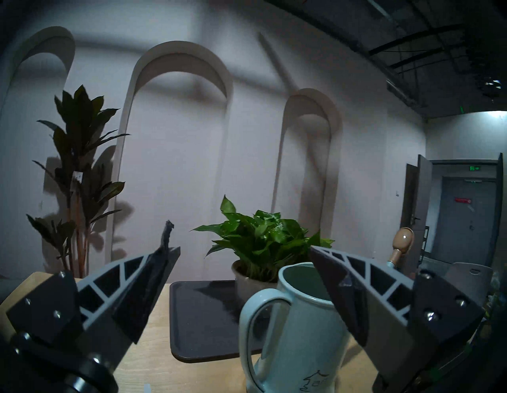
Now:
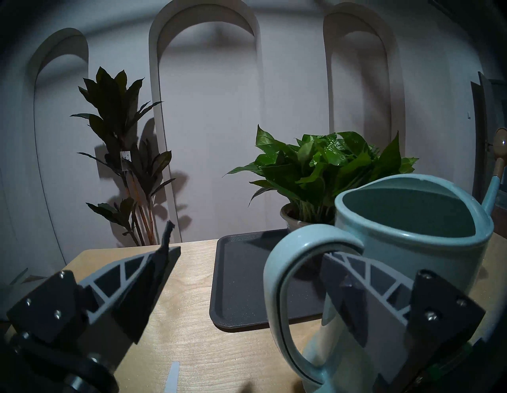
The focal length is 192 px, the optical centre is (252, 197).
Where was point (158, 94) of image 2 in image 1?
[125, 125]
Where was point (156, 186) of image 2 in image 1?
[99, 214]
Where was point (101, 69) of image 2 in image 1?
[82, 87]
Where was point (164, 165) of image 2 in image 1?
[113, 194]
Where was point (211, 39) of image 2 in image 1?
[188, 89]
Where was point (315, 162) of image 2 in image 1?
[265, 237]
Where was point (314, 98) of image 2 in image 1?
[265, 164]
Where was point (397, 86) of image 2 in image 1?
[334, 165]
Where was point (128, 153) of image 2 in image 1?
[80, 174]
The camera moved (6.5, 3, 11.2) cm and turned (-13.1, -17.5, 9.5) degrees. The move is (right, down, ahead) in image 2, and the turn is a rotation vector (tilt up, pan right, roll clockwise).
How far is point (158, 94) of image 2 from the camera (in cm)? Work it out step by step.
Same point in image 1: (125, 125)
Lens distortion: too large to triangulate
Depth by eye ≈ 142.7 cm
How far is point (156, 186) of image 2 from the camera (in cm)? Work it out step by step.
Same point in image 1: (99, 214)
Lens distortion: too large to triangulate
Depth by eye ≈ 145.9 cm
